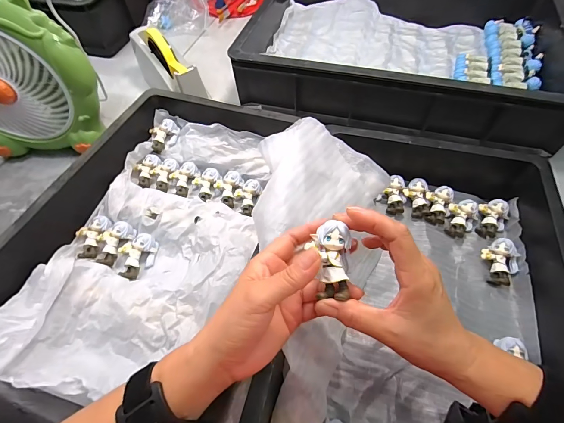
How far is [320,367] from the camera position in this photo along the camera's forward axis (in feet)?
1.00

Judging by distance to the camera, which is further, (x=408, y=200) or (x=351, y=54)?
(x=351, y=54)

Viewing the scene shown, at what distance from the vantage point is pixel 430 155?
1.617 ft

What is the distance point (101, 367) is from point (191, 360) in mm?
194

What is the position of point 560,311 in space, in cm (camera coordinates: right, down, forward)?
(31.1, 11.1, 33.2)

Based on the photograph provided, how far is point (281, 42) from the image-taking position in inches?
26.15

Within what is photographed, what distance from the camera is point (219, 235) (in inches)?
15.70

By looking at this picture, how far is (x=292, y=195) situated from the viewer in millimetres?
329

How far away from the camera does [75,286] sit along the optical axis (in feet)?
1.30

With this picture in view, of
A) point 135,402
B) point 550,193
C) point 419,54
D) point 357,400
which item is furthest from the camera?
point 419,54

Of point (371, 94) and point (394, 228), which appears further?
point (371, 94)

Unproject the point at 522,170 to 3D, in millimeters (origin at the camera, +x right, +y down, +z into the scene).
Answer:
(330, -56, 406)

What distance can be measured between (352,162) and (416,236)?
14.6cm

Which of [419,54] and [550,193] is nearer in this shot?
[550,193]

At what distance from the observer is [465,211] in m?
0.43

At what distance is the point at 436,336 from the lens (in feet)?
0.74

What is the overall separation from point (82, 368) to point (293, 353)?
0.23 m

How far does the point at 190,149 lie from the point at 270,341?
35.5 cm

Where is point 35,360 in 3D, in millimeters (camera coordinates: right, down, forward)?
(-268, 162, 358)

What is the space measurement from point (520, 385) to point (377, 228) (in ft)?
0.50

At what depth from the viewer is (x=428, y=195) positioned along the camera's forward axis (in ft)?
1.49

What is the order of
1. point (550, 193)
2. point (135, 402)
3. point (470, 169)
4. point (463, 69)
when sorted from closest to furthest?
point (135, 402) → point (550, 193) → point (470, 169) → point (463, 69)

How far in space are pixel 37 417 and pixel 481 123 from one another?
25.69 inches
